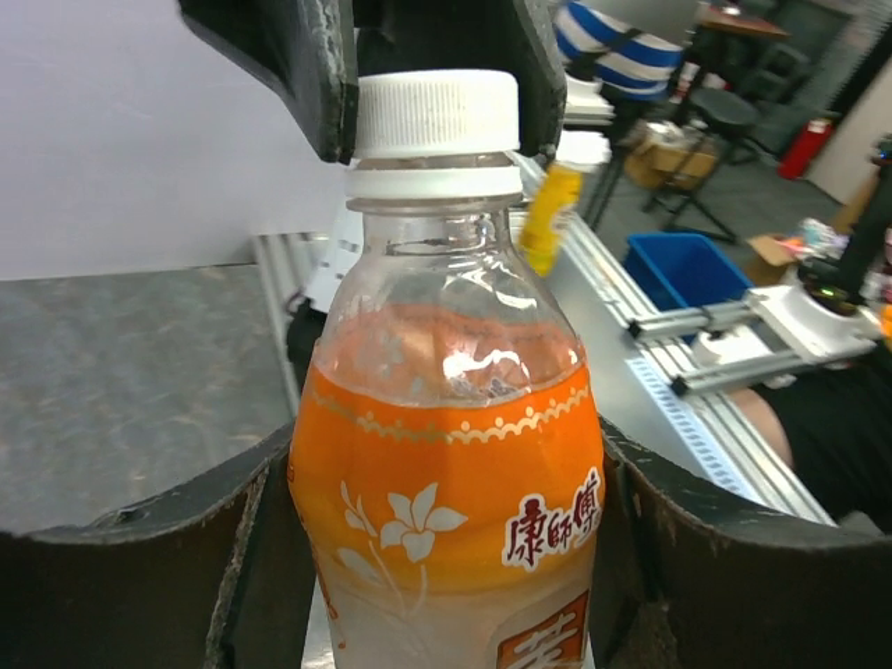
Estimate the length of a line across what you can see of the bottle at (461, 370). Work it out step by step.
Physical size ≈ 4.7 cm
Opposite edges: (310, 370), (586, 370)
Size in pixels = 586 - 310 = 276 px
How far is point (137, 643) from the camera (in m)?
0.055
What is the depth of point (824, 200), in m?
3.468
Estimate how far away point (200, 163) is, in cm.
68.6
